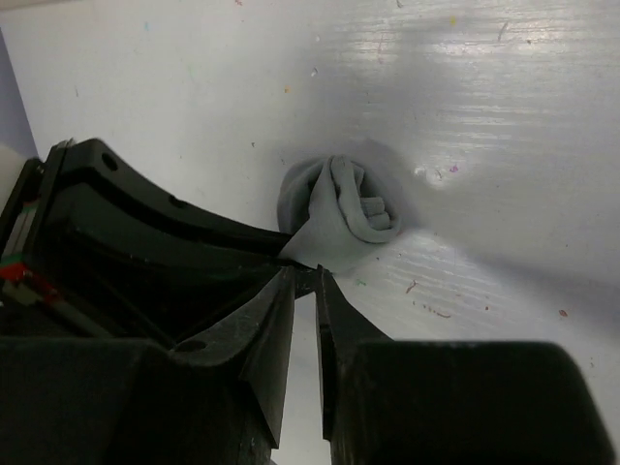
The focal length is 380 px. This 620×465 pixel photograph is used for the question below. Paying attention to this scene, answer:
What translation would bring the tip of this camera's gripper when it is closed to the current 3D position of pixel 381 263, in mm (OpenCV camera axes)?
(37, -2, 41)

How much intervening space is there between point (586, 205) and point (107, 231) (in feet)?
0.529

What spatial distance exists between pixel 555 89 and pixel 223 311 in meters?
0.153

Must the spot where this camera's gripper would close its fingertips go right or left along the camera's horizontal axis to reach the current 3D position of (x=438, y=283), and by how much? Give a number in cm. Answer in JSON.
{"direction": "right", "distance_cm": 6.0}

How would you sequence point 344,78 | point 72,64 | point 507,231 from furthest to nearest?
point 72,64 → point 344,78 → point 507,231

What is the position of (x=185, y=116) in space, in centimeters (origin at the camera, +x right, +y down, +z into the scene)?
(-9.3, -8.0, 26.8)

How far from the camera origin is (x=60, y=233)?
4.55 inches

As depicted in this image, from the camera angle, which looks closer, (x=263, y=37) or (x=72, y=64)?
(x=263, y=37)

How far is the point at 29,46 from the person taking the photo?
1.467 ft

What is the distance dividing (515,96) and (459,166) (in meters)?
0.031

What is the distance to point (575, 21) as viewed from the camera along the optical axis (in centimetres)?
11.3

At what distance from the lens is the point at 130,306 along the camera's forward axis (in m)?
0.142

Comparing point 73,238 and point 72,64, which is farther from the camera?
point 72,64

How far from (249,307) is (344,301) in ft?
0.086

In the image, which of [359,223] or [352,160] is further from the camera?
[352,160]

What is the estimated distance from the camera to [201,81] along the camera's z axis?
243 millimetres

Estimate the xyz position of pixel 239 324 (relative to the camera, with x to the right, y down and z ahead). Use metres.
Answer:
(-0.019, 0.022, 0.090)

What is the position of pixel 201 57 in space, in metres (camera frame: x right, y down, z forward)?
(-0.073, -0.108, 0.237)

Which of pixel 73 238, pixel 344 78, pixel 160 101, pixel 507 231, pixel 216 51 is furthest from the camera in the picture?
pixel 160 101

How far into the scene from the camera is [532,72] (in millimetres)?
124

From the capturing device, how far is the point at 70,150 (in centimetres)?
14.5

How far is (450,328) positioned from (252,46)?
0.580 ft

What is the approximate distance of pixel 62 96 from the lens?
0.423m

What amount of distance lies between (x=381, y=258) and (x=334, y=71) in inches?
3.60

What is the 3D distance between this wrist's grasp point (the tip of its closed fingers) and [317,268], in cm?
3.6

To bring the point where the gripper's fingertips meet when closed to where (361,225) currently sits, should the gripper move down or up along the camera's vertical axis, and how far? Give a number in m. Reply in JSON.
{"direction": "up", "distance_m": 0.021}

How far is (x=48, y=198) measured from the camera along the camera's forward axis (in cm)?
12.5
